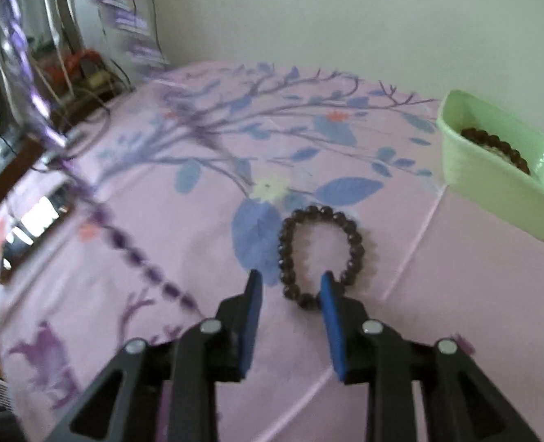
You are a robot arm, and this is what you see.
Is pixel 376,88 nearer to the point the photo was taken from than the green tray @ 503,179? No
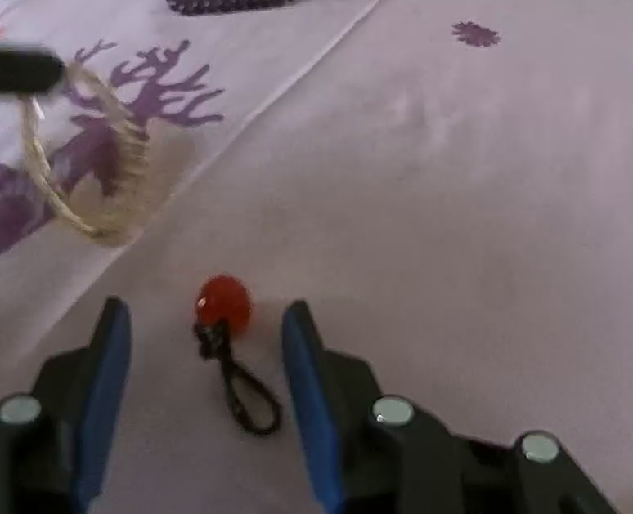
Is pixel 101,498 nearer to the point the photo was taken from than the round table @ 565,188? Yes
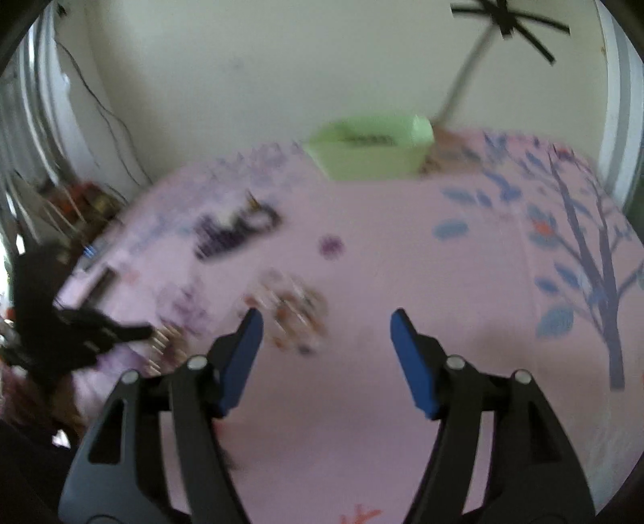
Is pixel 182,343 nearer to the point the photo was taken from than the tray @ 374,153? Yes
